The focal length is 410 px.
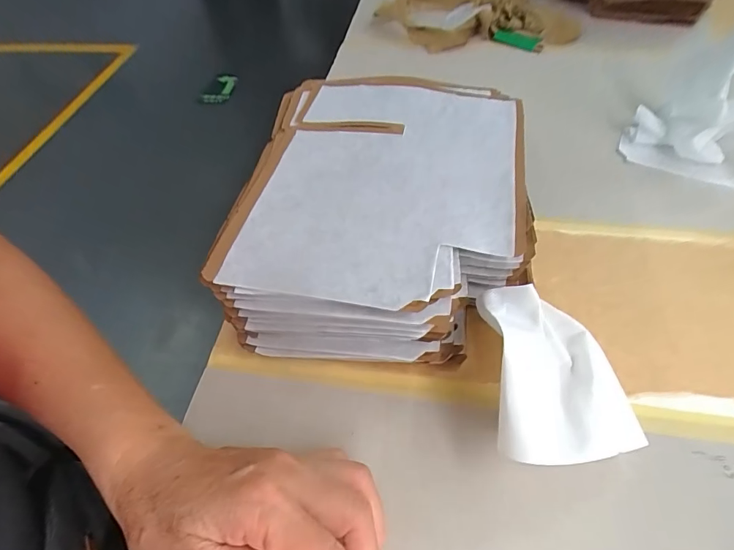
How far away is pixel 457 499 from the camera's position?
25.4 centimetres

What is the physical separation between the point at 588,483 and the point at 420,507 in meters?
0.101

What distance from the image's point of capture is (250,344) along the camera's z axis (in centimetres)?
28.8

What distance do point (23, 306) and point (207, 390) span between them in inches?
5.05

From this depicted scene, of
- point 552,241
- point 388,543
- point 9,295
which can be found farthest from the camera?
point 552,241

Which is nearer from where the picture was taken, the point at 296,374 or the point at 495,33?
the point at 296,374

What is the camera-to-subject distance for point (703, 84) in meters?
0.410

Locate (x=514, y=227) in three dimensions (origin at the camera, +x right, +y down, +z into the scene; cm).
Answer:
(9.7, -3.1, 27.1)

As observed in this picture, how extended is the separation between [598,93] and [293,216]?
1.824 ft

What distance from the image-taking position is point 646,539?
229 millimetres

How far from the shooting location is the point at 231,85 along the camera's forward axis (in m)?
1.850

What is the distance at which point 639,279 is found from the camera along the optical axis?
341mm

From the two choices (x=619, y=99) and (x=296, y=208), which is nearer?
(x=296, y=208)

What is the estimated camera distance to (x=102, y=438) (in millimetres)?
223

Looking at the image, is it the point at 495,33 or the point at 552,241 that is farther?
the point at 495,33

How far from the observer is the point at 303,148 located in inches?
13.16

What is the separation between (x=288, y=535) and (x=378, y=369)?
132 mm

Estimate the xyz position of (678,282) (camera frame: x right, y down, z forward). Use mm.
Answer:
(252, 6, 336)

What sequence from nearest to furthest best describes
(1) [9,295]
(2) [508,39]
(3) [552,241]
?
1. (1) [9,295]
2. (3) [552,241]
3. (2) [508,39]

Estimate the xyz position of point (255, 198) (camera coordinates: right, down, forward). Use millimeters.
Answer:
(-82, -56, 303)

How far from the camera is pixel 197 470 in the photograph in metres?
0.207

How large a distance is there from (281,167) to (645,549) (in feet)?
1.093

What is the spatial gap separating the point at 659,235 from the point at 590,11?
0.461 metres
